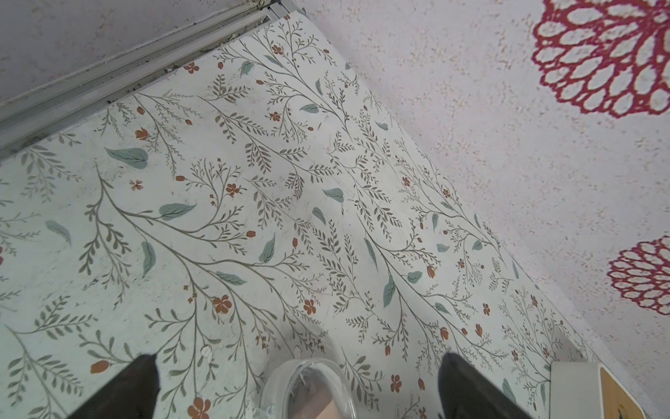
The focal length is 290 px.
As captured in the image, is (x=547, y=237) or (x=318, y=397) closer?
(x=318, y=397)

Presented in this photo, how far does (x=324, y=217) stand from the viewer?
0.339m

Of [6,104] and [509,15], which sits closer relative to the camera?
[6,104]

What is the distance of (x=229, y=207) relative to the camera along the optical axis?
28.1 cm

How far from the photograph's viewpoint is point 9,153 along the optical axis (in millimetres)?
198

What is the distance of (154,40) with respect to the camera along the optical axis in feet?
1.088

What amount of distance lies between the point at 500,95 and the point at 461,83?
0.055m

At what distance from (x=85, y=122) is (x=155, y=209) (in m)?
0.093

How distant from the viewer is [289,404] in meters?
0.239

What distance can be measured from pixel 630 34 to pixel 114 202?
0.542 metres

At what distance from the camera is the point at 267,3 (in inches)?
17.38

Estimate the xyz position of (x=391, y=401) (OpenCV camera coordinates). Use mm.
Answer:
(55, 183, 311)

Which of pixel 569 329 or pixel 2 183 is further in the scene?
pixel 569 329

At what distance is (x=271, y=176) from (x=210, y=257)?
0.106 meters

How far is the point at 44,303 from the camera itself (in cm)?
18.5

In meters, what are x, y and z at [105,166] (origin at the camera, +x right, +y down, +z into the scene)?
(-0.195, -0.034, 0.231)

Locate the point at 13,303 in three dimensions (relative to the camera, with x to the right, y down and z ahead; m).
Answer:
(-0.214, 0.059, 0.176)

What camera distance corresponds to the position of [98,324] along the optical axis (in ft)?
0.649

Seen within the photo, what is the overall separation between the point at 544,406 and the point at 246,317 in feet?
1.443

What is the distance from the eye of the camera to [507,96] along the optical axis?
43.5 centimetres

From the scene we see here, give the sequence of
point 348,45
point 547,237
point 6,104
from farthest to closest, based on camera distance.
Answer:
point 547,237, point 348,45, point 6,104

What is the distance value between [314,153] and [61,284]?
266 millimetres

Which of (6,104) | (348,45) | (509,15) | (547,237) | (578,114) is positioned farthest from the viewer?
(547,237)
